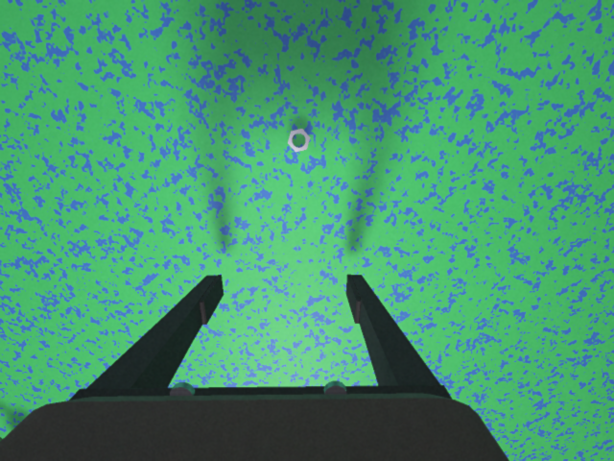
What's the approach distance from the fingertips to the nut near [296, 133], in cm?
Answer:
1.0 cm.
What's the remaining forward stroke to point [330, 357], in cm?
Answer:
1.5 cm.
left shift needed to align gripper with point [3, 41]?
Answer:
Yes.
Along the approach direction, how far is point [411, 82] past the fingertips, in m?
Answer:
0.014 m.
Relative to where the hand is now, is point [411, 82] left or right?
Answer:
Right.
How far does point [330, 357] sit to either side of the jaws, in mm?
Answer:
28 mm to the right.
